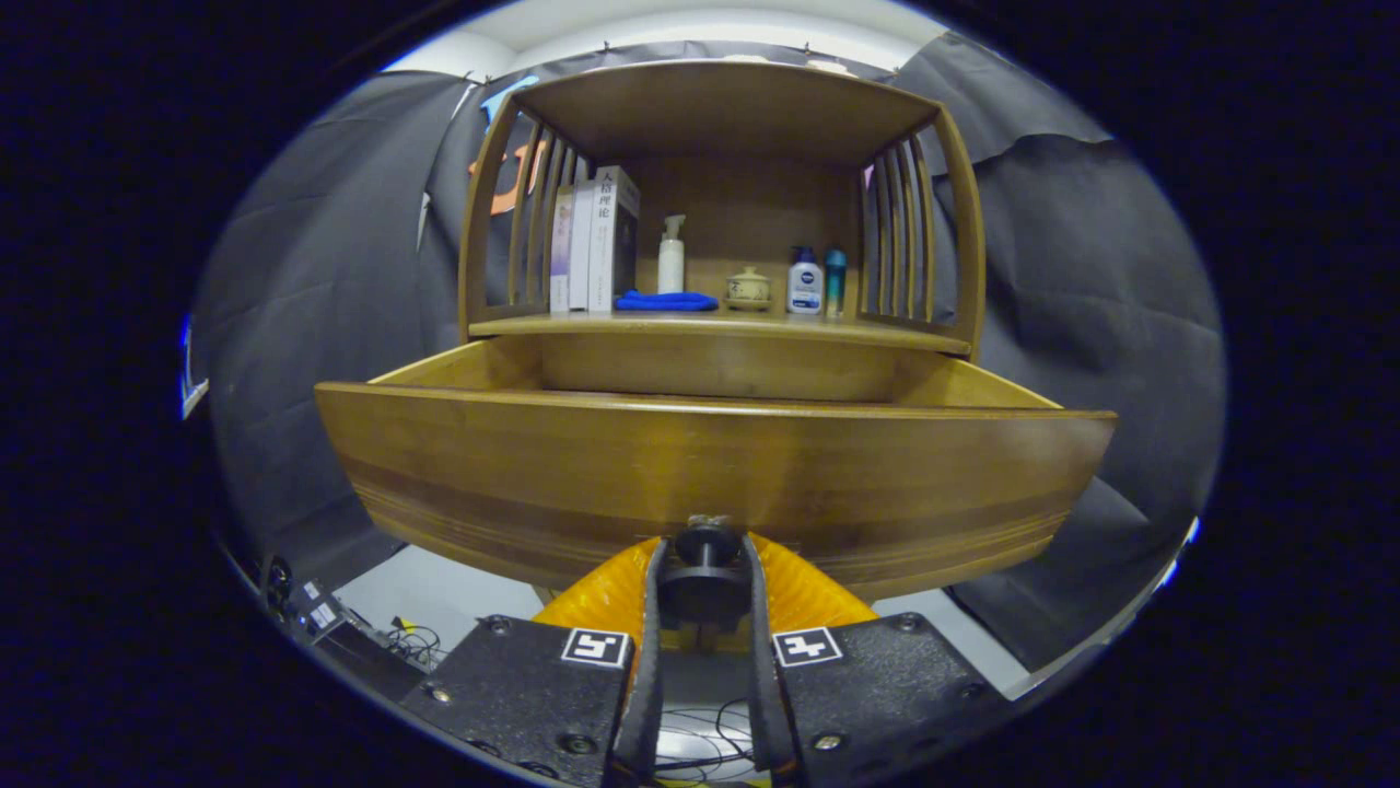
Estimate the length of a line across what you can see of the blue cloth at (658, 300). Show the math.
Real span ≈ 14.8 cm
Edges: (618, 300), (716, 300)
Span in the image = 716 - 618 = 98 px
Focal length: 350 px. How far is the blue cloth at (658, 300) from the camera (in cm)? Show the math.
Depth = focal length · real span / span in the image = 350 · 14.8 / 98 = 52.9 cm
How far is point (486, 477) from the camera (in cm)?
13.9
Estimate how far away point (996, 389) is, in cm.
21.7
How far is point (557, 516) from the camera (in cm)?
14.4
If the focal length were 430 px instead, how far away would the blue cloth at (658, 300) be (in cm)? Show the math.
Depth = focal length · real span / span in the image = 430 · 14.8 / 98 = 64.9 cm
